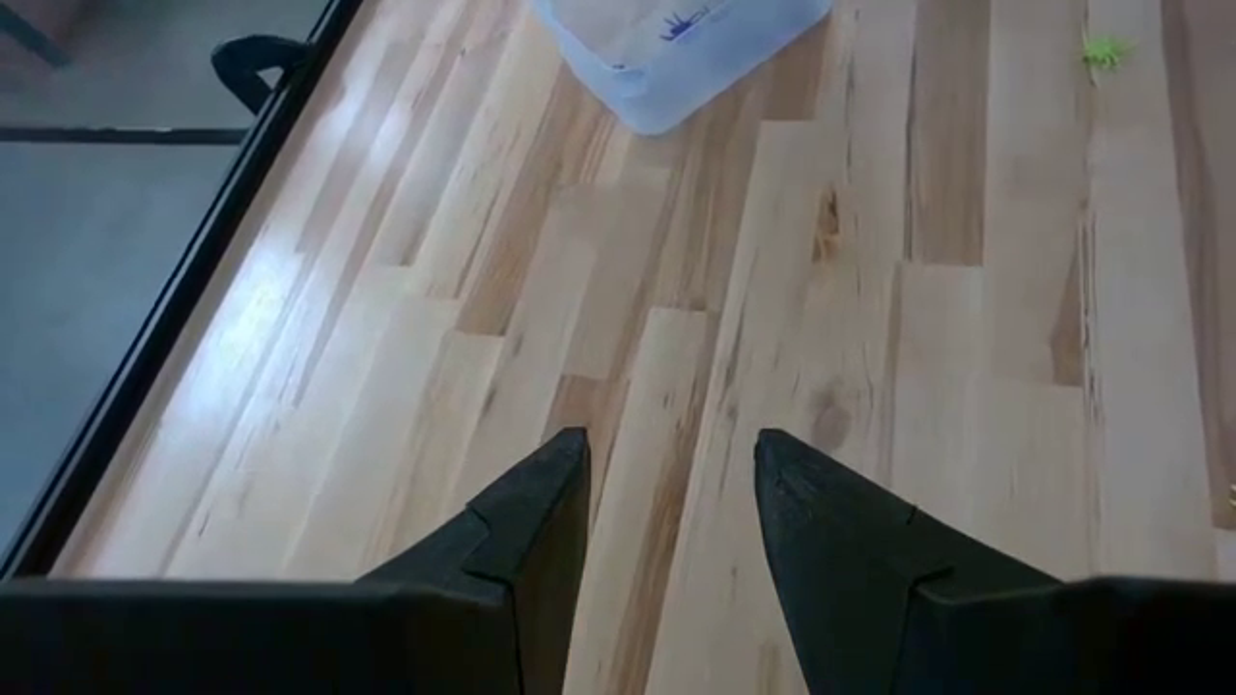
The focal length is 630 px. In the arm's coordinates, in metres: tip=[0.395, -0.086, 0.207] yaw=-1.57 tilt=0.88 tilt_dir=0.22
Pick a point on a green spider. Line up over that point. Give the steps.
Green spider: pixel (1105, 51)
Where the gripper would land: (765, 608)
Error right in the image: about 0.234 m
Error up in the image: about 0.297 m
Image right, in the arm's axes = (cos(yaw), sin(yaw)) = (cos(-1.57), sin(-1.57)) = (0.001, -1.000)
Image up, in the arm's axes = (-sin(yaw), cos(yaw)) = (1.000, 0.001)
Move = error right * image right + error up * image up = 0.234 * (0.001, -1.000) + 0.297 * (1.000, 0.001) = (0.297, -0.234) m
Goal = tip + move = (0.395, -0.086) + (0.297, -0.234) = (0.692, -0.320) m
Distance to move = sqrt(0.297^2 + (-0.234)^2) = 0.378 m
Already lined up (within 0.02 m)? 0.378 >= 0.02, so no
